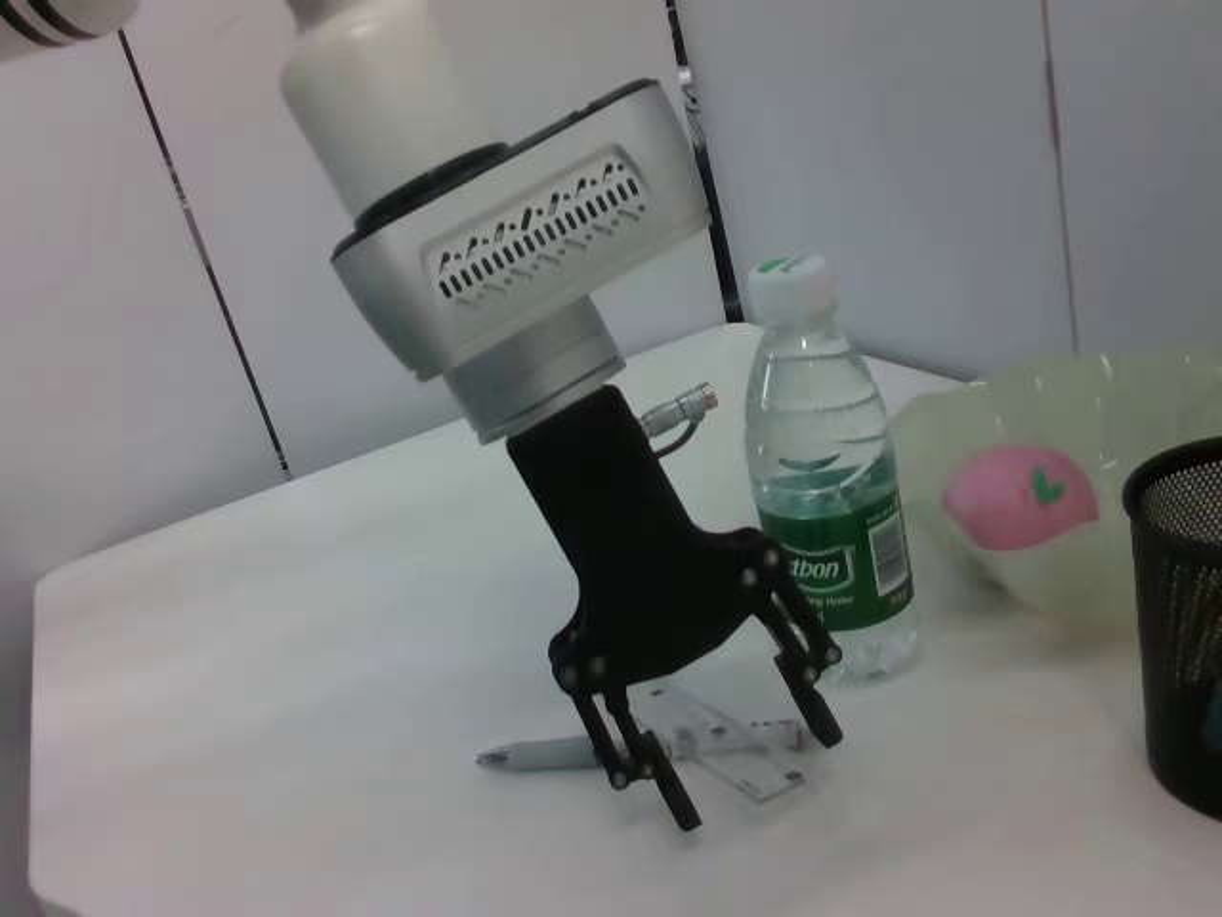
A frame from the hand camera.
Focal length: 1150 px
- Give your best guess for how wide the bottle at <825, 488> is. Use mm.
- Around 58 millimeters across.
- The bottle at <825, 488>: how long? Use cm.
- I make the bottle at <825, 488> about 18 centimeters.
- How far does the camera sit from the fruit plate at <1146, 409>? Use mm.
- 602 millimeters from the camera.
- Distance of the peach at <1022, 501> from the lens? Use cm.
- Estimated at 51 centimeters.
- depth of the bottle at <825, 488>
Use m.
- Roughly 0.46 meters from the viewpoint.
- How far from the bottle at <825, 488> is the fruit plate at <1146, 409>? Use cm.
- My estimate is 24 centimeters.
